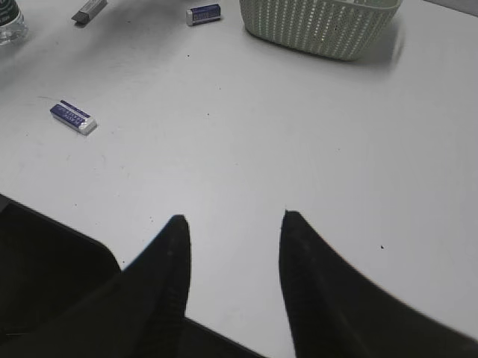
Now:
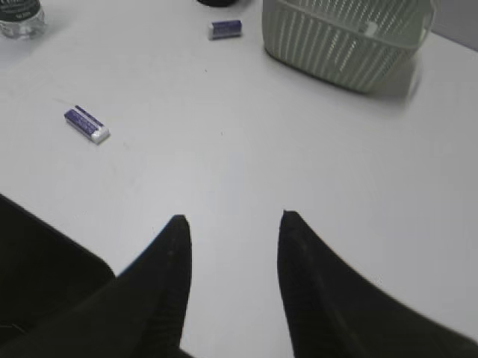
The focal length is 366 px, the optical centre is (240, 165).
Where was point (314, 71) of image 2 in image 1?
[295, 44]
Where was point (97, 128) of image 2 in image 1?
[84, 119]
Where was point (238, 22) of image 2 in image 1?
[217, 5]
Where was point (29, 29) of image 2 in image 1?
[10, 33]
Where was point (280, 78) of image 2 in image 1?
[263, 56]
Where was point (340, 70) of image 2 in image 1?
[322, 40]
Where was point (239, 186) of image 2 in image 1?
[230, 163]
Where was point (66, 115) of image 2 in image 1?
[51, 110]
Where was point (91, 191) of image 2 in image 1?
[83, 181]
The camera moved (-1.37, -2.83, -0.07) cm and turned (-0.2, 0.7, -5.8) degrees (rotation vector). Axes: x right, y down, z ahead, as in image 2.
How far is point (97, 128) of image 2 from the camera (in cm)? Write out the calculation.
In image 1: (84, 119)
Lens distortion: small
Corrected for the turn = (84, 119) rotated by (0.2, -0.7, 5.8) degrees = (84, 102)
Parallax in y = 102 - 128 = -26 px
Pixels from centre = 102 - 165 = -63 px
Depth = (focal length * move down - pixels from centre * move ahead) / parallax = (366 * (-2.83) - (-63) * (-0.07)) / (-26) = (-1035.78 - 4.41) / (-26) = -1040.19 / (-26) = 40.0 cm
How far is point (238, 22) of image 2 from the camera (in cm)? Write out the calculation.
In image 1: (217, 5)
Lens distortion: small
Corrected for the turn = (217, 5) rotated by (0.2, -0.7, 5.8) degrees = (229, 2)
Parallax in y = 2 - 22 = -20 px
Pixels from centre = 2 - 165 = -163 px
Depth = (focal length * move down - pixels from centre * move ahead) / parallax = (366 * (-2.83) - (-163) * (-0.07)) / (-20) = (-1035.78 - 11.41) / (-20) = -1047.19 / (-20) = 52.4 cm
